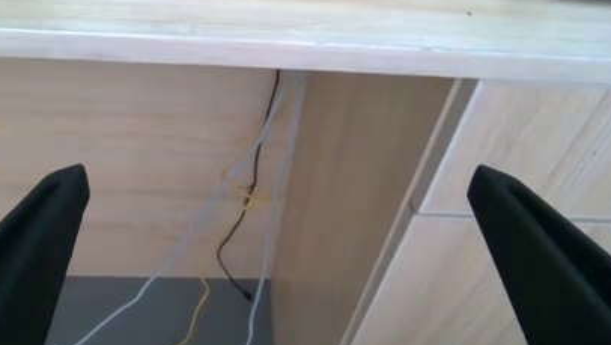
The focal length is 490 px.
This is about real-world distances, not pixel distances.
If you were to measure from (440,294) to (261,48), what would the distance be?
1.054ft

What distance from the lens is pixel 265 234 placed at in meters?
1.205

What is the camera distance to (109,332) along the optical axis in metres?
1.179

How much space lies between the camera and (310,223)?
805 mm

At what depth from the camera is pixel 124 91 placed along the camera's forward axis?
0.912 m

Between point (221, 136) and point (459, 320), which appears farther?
point (221, 136)

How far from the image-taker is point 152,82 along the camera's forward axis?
90.5 cm

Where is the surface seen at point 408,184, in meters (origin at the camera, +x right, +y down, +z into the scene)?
(0.081, 0.010, 0.416)

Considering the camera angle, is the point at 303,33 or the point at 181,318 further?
the point at 181,318

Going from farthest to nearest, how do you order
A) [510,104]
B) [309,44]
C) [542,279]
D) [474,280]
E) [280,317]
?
[280,317] → [474,280] → [510,104] → [309,44] → [542,279]

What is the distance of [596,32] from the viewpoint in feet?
1.226

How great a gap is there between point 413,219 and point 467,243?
6.2 cm

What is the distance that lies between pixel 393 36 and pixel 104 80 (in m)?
0.702

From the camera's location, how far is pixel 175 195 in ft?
3.606

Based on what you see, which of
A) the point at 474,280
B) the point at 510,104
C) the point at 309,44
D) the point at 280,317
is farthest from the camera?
the point at 280,317

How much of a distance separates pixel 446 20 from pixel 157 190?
0.850 metres

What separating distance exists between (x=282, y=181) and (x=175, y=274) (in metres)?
0.441

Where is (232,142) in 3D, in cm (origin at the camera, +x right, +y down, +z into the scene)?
(-14.5, -6.0, 101.1)

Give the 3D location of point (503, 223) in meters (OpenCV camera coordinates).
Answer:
(0.047, 0.012, 0.127)

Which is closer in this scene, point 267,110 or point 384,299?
point 384,299

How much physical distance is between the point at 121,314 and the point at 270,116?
2.134ft

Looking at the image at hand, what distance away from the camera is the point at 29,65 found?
0.860 meters

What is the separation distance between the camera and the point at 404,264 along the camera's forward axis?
0.473m
